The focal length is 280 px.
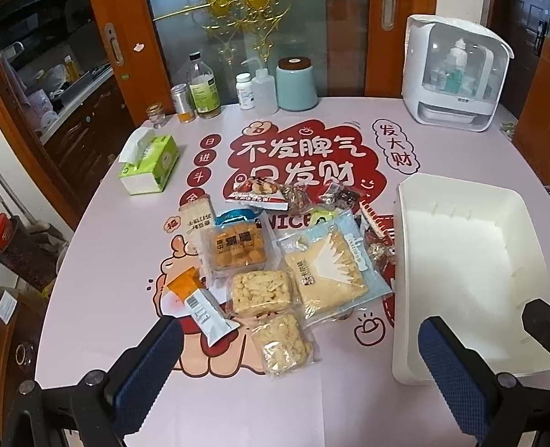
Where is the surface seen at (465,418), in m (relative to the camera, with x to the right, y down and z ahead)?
(0.057, 0.060, 0.056)

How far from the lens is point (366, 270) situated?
1.206 feet

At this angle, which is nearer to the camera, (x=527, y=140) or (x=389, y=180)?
(x=389, y=180)

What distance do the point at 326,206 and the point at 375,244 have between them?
0.439 feet

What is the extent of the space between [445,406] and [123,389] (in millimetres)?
381

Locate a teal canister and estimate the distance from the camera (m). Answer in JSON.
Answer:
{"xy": [297, 84], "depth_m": 0.666}

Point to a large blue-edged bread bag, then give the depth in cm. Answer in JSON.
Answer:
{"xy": [331, 272], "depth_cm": 38.1}

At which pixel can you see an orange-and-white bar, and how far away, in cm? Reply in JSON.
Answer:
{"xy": [197, 302], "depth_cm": 38.9}

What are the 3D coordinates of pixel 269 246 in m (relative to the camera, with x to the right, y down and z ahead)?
(-0.009, 0.034, 0.424)

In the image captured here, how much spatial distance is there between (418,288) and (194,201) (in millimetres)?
425

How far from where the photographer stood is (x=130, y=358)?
78 millimetres

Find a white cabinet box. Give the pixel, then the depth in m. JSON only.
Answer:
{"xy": [455, 69], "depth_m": 0.522}

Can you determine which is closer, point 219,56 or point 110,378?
point 110,378

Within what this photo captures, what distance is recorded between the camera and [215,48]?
2.315 ft

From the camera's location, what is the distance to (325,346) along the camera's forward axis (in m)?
0.345

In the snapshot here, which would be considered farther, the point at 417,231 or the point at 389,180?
the point at 389,180

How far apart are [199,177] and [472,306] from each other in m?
0.579

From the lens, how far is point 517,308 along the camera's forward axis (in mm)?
314

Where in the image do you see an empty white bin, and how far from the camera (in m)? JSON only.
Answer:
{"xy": [524, 212], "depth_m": 0.338}

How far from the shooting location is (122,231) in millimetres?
526

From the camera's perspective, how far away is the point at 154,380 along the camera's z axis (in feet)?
0.272

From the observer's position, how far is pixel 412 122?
65.7 cm

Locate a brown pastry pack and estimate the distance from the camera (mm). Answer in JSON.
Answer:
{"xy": [238, 246], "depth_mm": 413}
